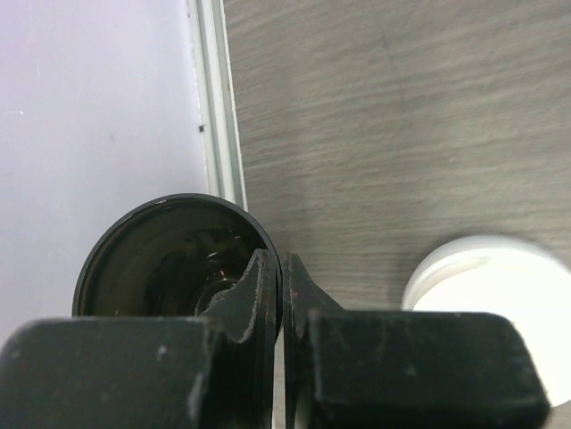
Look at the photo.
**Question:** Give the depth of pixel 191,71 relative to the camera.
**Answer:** around 33.2 cm

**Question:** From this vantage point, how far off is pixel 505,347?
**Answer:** around 3.2 cm

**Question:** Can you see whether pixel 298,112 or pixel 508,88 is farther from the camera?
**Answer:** pixel 298,112

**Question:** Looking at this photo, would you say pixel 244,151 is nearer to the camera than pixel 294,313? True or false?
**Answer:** false

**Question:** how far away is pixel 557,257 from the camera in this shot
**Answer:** around 17.8 cm

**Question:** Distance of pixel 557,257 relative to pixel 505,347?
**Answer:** around 18.8 cm

